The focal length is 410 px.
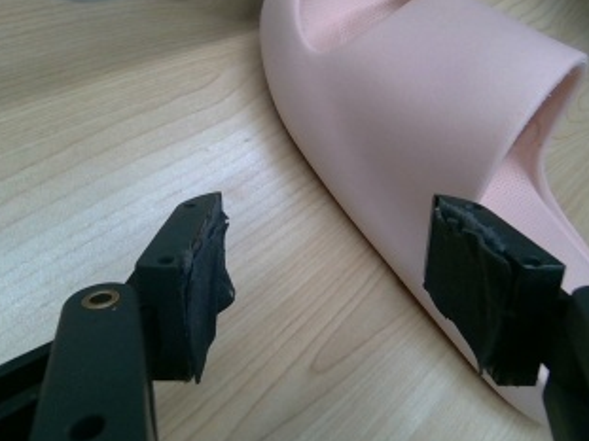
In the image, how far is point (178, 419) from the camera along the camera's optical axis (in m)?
0.138

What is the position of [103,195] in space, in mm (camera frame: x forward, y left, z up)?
(154, 73, 9)

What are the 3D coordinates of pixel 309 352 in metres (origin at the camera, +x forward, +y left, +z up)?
(0.163, -0.006, -0.053)

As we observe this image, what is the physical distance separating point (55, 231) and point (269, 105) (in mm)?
109

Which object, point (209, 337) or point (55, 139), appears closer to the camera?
point (209, 337)

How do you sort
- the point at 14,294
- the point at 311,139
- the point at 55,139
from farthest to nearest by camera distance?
the point at 311,139
the point at 55,139
the point at 14,294

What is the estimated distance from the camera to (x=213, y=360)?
0.149 m

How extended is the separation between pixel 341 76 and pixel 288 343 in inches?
4.28

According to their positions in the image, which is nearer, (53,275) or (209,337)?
(209,337)

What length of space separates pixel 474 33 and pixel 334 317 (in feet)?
0.417

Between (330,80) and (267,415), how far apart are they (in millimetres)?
132

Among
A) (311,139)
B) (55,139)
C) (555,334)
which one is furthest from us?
(311,139)

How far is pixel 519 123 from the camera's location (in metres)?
0.139

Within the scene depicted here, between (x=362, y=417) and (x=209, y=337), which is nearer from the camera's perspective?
(x=209, y=337)

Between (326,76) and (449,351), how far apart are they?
13.3 centimetres

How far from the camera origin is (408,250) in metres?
0.170

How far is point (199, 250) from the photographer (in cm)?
8.1

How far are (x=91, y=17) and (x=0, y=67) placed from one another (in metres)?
0.045

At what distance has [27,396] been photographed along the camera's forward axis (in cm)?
6.3

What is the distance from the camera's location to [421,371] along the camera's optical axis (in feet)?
0.587

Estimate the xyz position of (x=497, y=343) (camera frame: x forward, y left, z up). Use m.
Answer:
(0.077, -0.038, -0.023)

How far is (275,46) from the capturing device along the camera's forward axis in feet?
0.602

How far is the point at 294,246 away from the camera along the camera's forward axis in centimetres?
17.7
